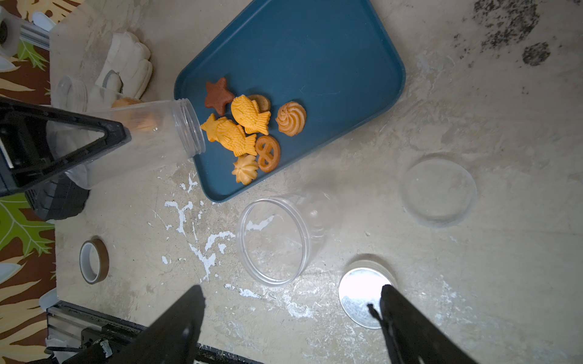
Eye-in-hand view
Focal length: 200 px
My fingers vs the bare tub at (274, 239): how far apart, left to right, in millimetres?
left 13 millimetres
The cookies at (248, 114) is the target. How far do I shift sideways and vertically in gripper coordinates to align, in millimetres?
left 57 millimetres, up 41 millimetres
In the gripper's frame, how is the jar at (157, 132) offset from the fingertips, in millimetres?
left 140 millimetres, up 35 millimetres, forward 148 millimetres
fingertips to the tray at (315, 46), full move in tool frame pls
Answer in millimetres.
right 30 millimetres, up 115 millimetres, forward 243 millimetres
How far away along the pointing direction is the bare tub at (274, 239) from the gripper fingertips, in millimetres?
59 millimetres
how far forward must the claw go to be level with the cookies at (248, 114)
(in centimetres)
21.3 centimetres
